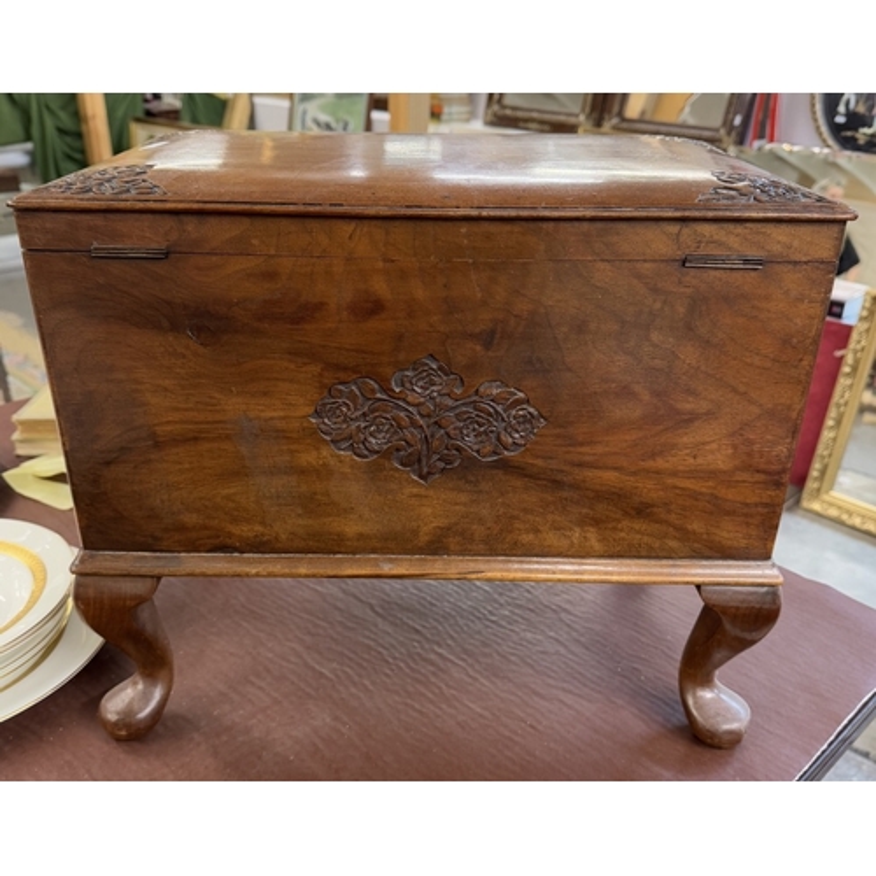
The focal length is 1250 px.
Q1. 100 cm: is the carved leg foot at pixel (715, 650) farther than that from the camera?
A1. No.

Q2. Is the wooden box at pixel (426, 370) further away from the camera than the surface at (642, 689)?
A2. No.

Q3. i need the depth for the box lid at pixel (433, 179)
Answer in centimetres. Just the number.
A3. 69.3

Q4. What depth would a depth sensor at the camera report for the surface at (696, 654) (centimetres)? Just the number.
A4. 79.0

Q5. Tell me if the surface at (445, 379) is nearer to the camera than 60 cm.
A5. No.

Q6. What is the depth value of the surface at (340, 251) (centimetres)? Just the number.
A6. 67.8

